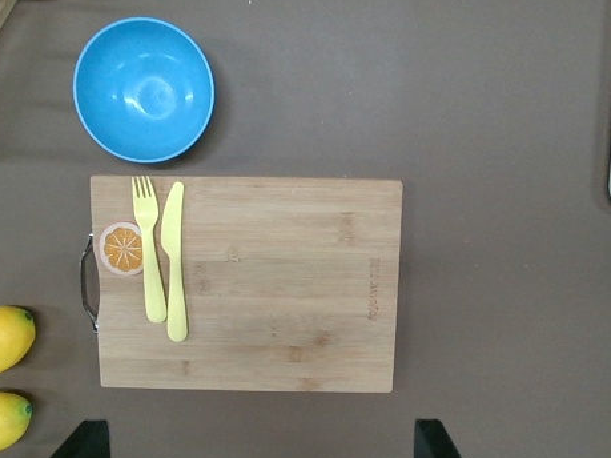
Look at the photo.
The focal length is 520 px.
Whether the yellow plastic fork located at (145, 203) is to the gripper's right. No
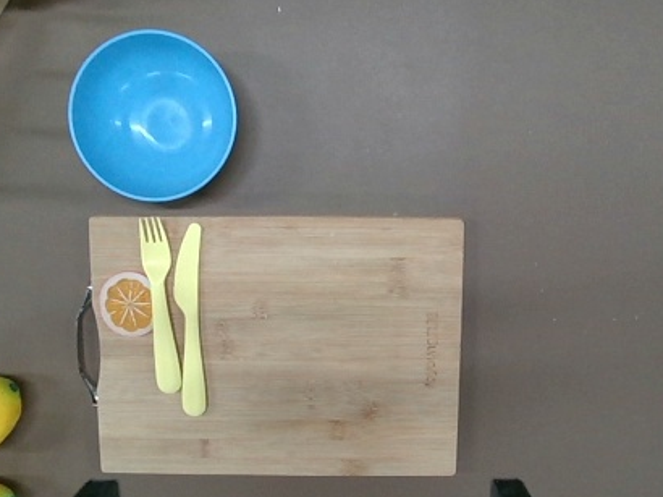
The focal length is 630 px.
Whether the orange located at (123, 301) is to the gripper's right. No
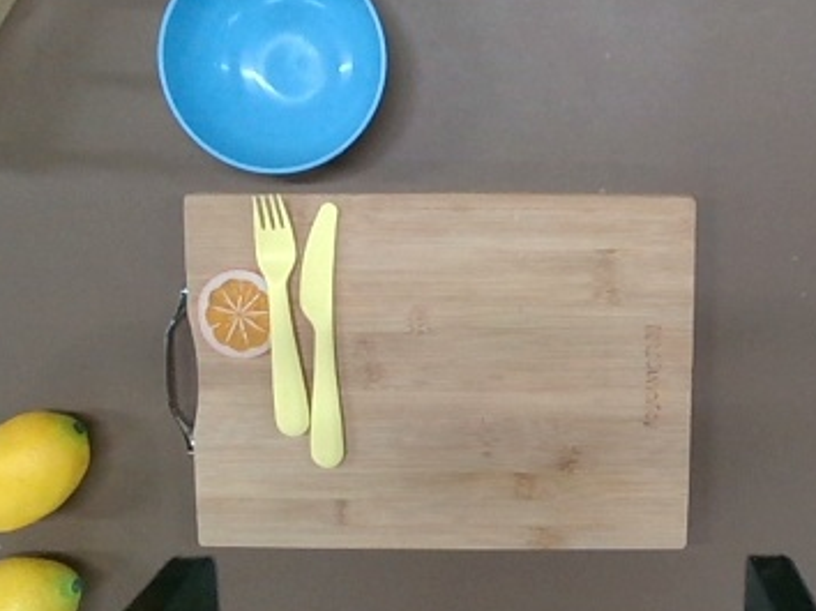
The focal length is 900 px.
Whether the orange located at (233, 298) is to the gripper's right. No
